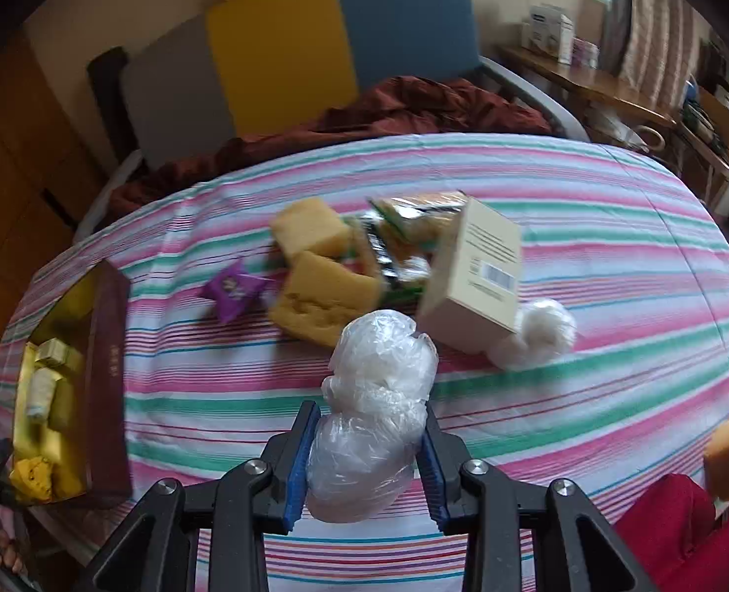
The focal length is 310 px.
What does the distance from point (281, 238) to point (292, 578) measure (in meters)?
0.266

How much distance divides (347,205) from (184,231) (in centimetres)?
22.4

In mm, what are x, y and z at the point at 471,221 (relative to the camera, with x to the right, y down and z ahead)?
(74, -53, 199)

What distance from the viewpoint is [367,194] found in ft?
1.048

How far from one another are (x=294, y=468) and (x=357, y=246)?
20.6 cm

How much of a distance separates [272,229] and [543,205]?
28.4cm

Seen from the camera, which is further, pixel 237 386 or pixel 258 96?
pixel 258 96

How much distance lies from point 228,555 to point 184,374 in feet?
0.748

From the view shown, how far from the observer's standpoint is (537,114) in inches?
17.68

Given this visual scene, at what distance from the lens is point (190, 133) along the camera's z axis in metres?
0.755

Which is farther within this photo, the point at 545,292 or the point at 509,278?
the point at 545,292

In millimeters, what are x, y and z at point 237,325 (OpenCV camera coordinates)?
(-110, 24, 247)

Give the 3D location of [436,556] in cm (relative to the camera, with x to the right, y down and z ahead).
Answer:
(4.5, 15.9, 13.2)

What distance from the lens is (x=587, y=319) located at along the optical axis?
0.208 metres

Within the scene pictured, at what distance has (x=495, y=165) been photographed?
0.327m

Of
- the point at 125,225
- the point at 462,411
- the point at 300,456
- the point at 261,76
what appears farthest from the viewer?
the point at 261,76

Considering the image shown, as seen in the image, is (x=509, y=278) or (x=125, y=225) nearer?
(x=509, y=278)

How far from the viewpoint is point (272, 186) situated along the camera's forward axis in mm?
357

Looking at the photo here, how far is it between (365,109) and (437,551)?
0.593 meters

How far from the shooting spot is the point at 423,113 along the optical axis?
486mm

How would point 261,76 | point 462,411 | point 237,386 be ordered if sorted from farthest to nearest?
1. point 261,76
2. point 237,386
3. point 462,411

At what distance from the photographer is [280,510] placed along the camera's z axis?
0.198ft

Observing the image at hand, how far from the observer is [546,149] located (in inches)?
13.66
